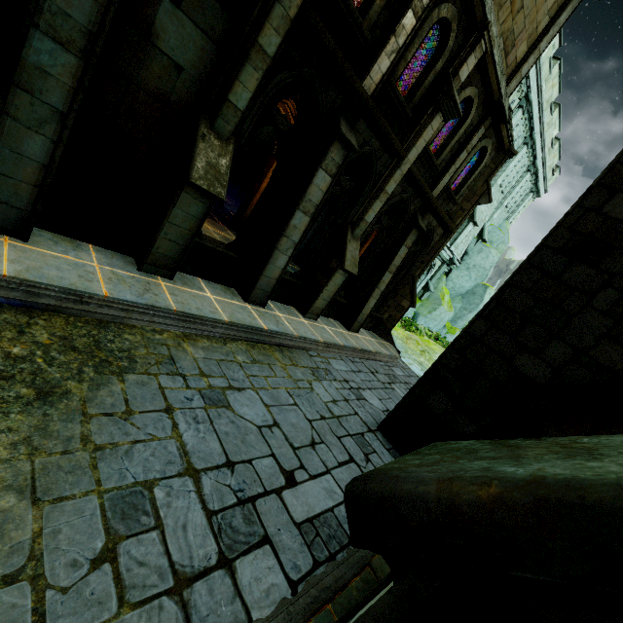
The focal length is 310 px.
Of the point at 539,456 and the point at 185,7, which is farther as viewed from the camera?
the point at 185,7

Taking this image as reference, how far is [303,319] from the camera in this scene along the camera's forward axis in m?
9.59

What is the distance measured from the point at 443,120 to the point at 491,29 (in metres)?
2.18

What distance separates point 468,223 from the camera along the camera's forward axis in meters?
21.0

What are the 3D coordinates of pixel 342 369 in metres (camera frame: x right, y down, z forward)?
(0.88, 1.66, 8.92)

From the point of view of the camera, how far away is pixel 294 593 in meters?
3.04

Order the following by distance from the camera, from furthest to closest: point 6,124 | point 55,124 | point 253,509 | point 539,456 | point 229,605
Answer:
point 55,124
point 6,124
point 253,509
point 229,605
point 539,456

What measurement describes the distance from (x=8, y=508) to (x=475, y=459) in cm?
326

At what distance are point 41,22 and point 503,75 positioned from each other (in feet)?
43.6

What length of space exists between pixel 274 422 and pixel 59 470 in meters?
2.86

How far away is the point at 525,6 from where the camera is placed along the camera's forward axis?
10.1m

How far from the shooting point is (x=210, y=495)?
338 centimetres

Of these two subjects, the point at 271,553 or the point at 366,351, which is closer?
the point at 271,553

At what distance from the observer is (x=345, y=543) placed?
12.8ft

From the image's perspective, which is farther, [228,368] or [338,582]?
[228,368]

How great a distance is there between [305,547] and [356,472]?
1932mm

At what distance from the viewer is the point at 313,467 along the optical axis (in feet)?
15.5

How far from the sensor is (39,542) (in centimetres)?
229

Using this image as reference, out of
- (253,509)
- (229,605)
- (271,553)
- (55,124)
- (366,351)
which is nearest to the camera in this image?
(229,605)

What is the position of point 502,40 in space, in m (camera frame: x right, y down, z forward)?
(6.38, -9.04, 10.39)

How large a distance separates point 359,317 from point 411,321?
37.8 ft

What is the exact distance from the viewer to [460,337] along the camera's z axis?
6.38m

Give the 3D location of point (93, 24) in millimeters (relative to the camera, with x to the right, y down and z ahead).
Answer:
(-2794, -3681, 4000)
